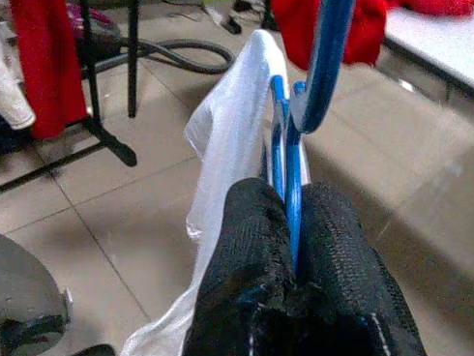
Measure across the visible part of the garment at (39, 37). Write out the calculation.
True size ≈ 12.6 cm
Endpoints: (19, 42), (71, 31)
Size in pixels = √((71 − 19)² + (42 − 31)²) = 53 px
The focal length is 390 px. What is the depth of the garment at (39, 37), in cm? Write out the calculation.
Depth = focal length × true size / size in pixels = 390 × 12.6 / 53 = 92.7 cm
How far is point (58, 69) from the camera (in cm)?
97.5
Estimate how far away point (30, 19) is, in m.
0.83
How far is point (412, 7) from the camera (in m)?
0.68
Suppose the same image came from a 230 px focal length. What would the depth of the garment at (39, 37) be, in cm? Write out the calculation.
Depth = focal length × true size / size in pixels = 230 × 12.6 / 53 = 54.7 cm
